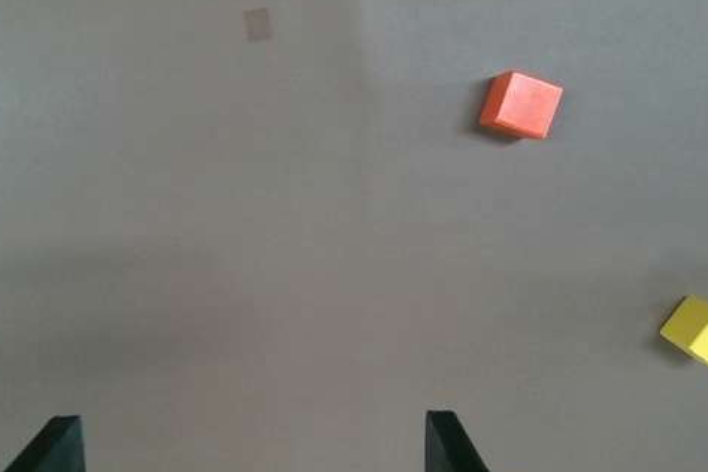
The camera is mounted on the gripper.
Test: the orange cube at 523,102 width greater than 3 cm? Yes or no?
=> yes
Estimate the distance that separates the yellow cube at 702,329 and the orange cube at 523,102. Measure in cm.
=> 28.5
